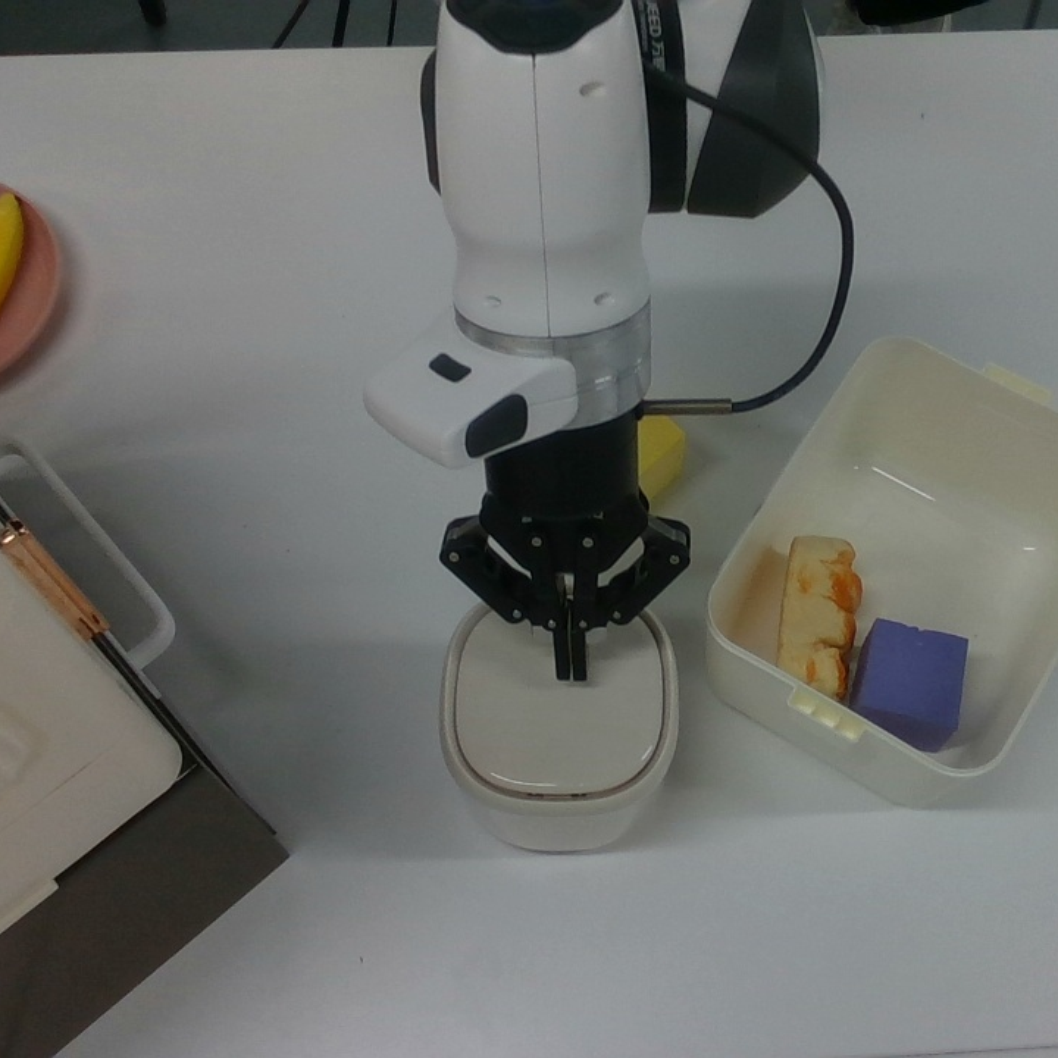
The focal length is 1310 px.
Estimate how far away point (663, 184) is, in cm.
60.4
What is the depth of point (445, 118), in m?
0.515
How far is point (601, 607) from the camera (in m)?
0.685
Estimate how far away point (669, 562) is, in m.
0.659
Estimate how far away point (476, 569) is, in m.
0.667
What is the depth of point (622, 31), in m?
0.500
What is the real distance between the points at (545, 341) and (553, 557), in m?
0.145
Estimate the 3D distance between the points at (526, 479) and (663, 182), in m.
0.151
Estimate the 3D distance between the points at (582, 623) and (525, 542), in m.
0.064
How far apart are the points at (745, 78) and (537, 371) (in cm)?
16.1
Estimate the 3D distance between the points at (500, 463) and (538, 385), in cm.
6.6
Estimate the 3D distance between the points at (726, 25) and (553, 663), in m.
0.334
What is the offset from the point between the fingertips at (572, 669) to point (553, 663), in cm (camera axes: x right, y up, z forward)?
-1.0, 0.4, -1.2
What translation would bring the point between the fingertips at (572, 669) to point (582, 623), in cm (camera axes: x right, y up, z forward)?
0.7, 2.8, -3.6
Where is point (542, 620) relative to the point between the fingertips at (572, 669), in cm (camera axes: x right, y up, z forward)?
-1.4, 2.9, -3.7
